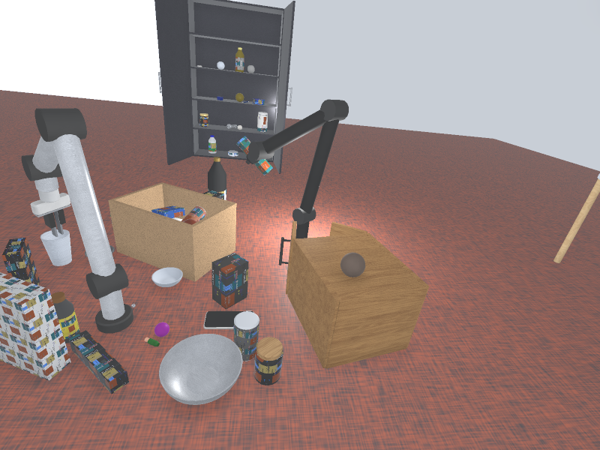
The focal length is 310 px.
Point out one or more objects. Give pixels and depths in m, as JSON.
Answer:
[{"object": "ball", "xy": [161, 329], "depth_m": 0.870}, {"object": "box", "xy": [20, 261], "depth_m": 0.905}, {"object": "cup", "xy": [58, 247], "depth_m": 1.087}, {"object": "bowl", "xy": [167, 277], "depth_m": 1.125}]

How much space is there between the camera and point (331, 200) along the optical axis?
2008 millimetres

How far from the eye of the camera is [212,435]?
67.0 cm

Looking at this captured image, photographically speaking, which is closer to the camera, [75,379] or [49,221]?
[75,379]

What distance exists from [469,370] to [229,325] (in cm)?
71.5

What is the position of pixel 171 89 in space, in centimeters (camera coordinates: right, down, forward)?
(-88.3, -92.9, 214.8)

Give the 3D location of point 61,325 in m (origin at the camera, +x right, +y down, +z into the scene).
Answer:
(-0.617, 0.259, 0.808)

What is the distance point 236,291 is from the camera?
3.359ft

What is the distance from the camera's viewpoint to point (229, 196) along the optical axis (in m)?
1.890

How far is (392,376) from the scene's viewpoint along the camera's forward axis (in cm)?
85.3

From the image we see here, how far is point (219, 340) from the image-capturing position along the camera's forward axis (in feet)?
2.751

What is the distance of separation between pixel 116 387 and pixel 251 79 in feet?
7.924

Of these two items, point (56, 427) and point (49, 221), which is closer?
point (56, 427)

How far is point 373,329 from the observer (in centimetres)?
84.7

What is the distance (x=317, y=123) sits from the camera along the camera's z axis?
1105 millimetres

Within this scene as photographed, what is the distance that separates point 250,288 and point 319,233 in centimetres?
55.9

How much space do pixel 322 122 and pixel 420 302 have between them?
67.4 cm

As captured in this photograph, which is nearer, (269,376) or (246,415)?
(246,415)
